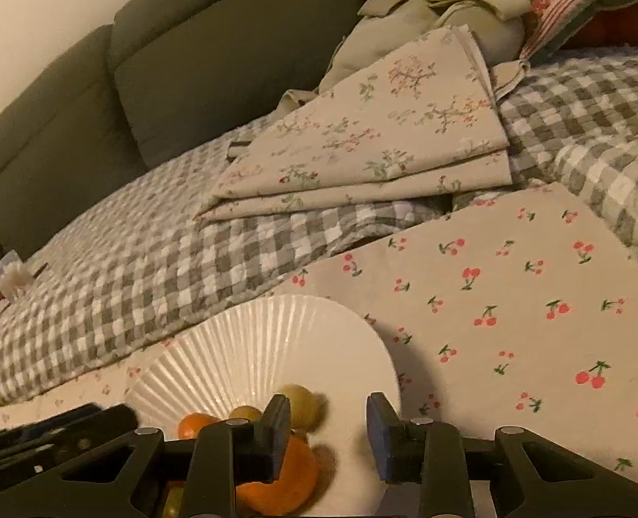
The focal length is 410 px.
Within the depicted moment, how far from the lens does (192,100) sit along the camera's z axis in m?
0.781

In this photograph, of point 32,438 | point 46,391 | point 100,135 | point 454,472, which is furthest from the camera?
point 100,135

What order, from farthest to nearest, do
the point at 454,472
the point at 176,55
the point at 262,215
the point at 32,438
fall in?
1. the point at 176,55
2. the point at 262,215
3. the point at 32,438
4. the point at 454,472

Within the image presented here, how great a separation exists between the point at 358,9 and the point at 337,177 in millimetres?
509

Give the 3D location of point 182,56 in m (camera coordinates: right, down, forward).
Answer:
(-0.282, -0.429, 0.763)

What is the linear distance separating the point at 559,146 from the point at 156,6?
87.1 centimetres

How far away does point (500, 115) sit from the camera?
329mm

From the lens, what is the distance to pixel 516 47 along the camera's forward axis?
376 millimetres

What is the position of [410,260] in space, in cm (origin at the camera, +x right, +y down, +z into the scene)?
(6.3, 0.1, 28.6)

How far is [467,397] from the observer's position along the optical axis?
19.8 centimetres

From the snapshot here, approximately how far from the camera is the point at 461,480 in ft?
0.215

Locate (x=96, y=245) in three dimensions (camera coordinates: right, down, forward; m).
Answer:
(-0.333, -0.028, 0.561)

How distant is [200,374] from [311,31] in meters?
0.655

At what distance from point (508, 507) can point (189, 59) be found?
890 millimetres

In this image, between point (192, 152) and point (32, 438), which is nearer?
point (32, 438)

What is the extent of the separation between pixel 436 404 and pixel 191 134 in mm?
764

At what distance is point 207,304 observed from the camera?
0.359 m

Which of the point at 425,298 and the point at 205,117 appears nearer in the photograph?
the point at 425,298

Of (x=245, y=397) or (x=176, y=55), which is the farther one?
(x=176, y=55)

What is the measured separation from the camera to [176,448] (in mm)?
84

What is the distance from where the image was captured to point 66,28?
89.1 centimetres

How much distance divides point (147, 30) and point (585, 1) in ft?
2.753

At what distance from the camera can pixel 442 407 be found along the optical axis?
20.2cm
